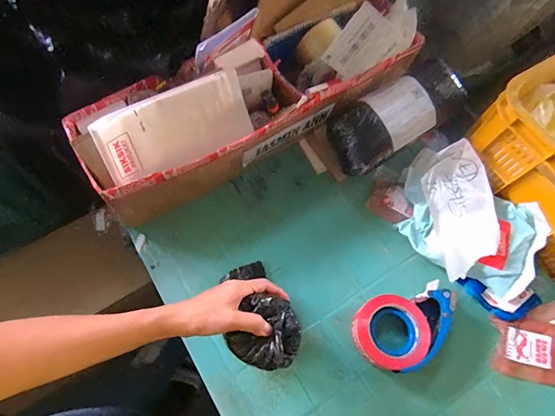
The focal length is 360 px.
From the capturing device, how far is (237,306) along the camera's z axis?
1.433ft

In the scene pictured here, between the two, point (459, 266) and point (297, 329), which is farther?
point (459, 266)

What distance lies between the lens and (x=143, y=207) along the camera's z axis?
0.60 m

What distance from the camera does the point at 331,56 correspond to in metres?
0.59

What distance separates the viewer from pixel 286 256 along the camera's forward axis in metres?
0.66

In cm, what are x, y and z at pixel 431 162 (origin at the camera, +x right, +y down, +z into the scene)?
(28.5, -8.4, 67.4)

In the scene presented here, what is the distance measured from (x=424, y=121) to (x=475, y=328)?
36.3 cm

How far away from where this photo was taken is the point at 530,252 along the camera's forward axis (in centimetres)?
62.2

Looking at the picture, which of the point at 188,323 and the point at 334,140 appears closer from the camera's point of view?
the point at 188,323

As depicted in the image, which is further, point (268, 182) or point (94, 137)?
point (268, 182)

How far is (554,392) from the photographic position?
574 mm

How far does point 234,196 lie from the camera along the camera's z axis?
27.07 inches

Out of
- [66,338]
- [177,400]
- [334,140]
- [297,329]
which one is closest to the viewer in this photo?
[66,338]

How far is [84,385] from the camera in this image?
105.1cm

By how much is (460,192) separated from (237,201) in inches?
16.09

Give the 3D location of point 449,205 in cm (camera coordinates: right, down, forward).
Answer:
(30.8, -0.5, 65.4)

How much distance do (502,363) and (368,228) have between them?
30.2cm

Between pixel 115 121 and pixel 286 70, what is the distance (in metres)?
0.35

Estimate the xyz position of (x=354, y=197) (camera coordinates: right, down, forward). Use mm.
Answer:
(150, -21, 706)

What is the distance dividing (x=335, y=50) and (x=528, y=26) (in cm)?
94.5

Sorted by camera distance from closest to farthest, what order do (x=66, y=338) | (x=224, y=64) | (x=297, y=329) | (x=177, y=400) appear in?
1. (x=66, y=338)
2. (x=297, y=329)
3. (x=224, y=64)
4. (x=177, y=400)

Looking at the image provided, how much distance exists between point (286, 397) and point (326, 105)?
49.2 centimetres

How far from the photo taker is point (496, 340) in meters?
0.60
